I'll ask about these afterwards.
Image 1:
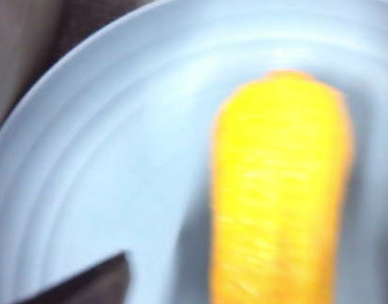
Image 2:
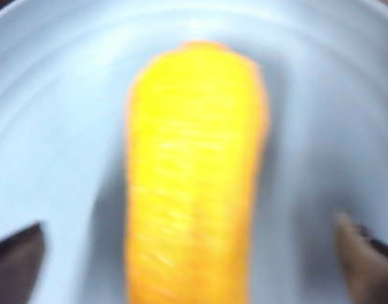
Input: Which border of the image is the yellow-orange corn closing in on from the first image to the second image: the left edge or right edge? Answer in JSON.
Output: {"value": "left edge"}
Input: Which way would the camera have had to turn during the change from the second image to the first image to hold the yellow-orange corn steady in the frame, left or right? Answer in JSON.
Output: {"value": "right"}
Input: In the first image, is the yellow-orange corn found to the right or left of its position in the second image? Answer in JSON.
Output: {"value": "right"}
